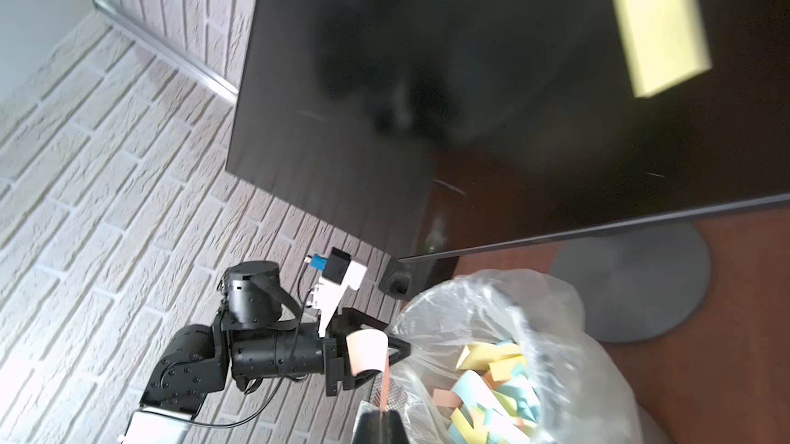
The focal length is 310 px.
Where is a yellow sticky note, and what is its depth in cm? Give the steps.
Position in the image: (477, 354)
Edge pixels: (459, 356), (513, 356)
Apparent size = 513 - 459 = 54 px
Actual size ~ 6.3 cm
Depth = focal length * actual size / apparent size = 310 * 6.3 / 54 = 36.2 cm
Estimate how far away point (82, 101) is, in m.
0.652
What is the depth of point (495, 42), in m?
0.184
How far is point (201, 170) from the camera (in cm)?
74.5
